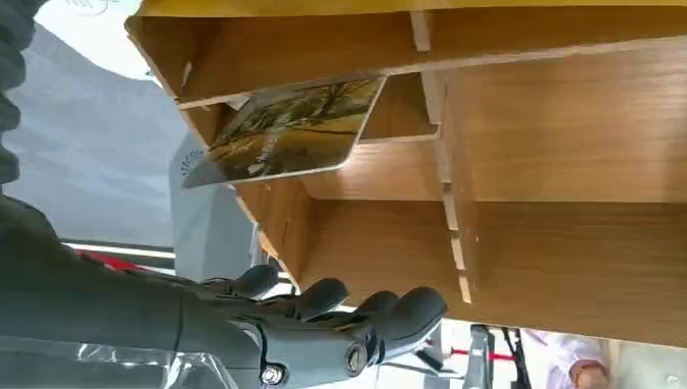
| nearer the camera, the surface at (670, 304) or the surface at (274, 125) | the surface at (274, 125) |
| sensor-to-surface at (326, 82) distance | 5.6 inches |
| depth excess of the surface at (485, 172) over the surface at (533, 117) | 1.2 inches |
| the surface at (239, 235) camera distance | 47.1 inches |
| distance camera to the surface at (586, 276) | 8.1 inches |
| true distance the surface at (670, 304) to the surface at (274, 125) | 7.1 inches |
